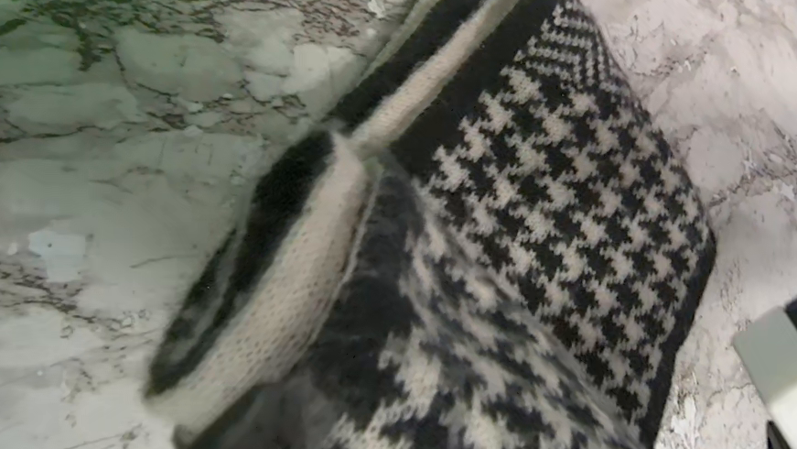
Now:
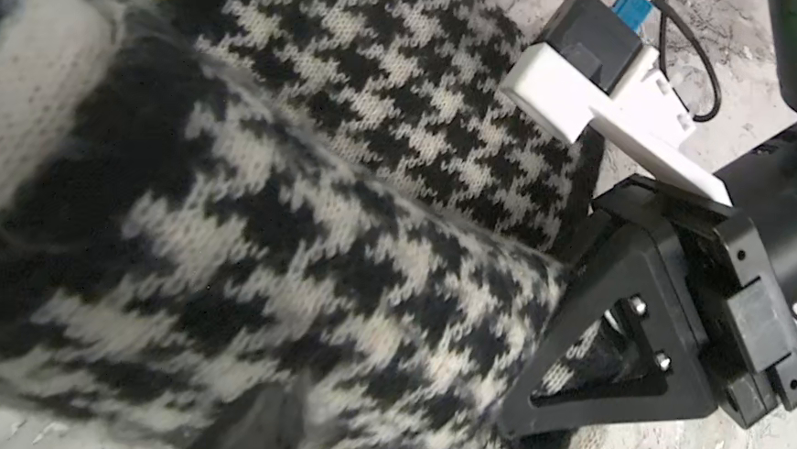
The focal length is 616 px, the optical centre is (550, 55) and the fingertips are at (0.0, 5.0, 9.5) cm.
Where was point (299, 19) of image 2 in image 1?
[527, 117]
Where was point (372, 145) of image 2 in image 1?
[556, 223]
